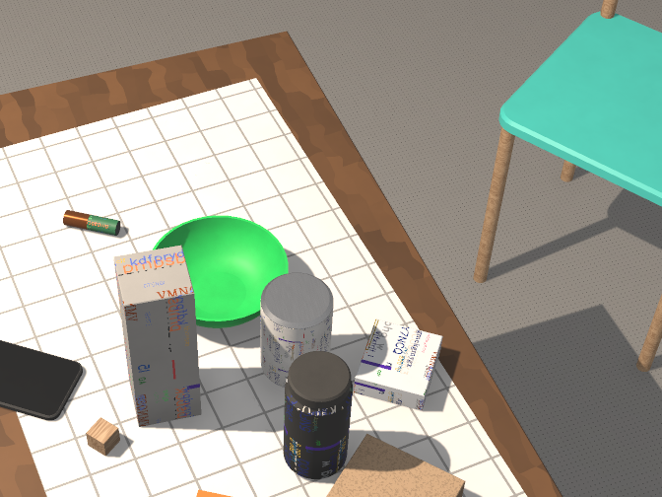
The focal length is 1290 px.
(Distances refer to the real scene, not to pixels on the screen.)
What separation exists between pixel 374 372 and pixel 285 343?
107mm

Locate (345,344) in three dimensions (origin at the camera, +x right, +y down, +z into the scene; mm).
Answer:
(16, 105, 1402)

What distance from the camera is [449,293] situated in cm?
269.0

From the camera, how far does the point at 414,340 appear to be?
1.37 meters

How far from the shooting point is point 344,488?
1247mm

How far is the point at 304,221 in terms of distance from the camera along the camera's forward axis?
4.998 ft

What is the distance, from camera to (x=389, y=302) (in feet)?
4.74

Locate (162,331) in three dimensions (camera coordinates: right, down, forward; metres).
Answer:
(-0.160, 0.079, 1.215)

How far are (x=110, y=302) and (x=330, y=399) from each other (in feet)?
1.16

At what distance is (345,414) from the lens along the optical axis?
1218 millimetres

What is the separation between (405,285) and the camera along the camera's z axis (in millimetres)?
1464

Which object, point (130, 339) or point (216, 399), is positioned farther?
point (216, 399)

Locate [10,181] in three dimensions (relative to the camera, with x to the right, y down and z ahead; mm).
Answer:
(-388, -81, 1547)

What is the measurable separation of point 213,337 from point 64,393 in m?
0.17

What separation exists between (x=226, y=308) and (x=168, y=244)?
98 millimetres

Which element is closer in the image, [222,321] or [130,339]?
[130,339]

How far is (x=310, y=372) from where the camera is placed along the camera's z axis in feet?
3.96

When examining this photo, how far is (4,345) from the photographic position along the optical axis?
4.499 ft

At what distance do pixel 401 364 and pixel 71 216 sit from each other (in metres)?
0.43

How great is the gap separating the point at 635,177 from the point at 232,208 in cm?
99.8
